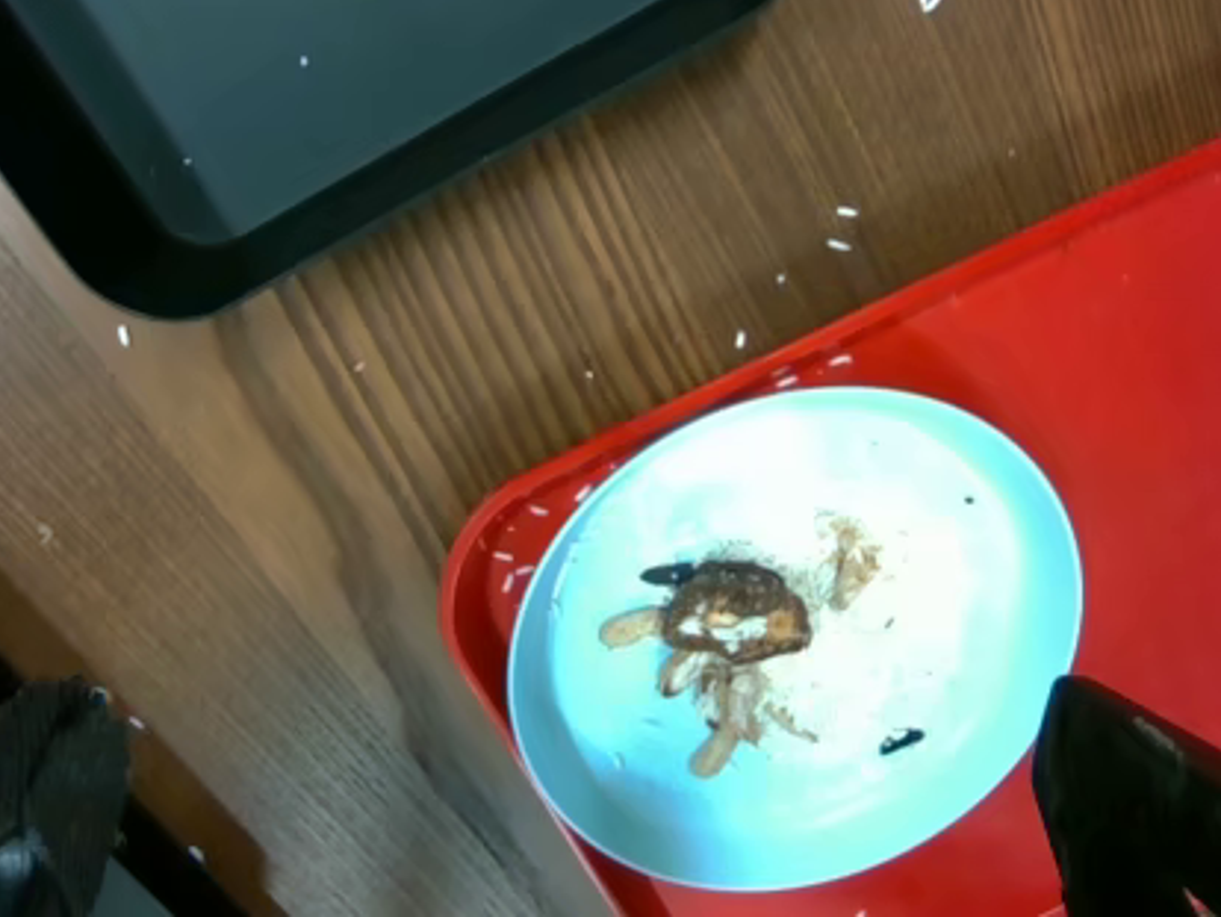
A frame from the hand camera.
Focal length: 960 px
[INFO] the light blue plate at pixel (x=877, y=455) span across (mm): 183
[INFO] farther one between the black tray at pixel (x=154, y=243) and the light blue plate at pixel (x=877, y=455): light blue plate
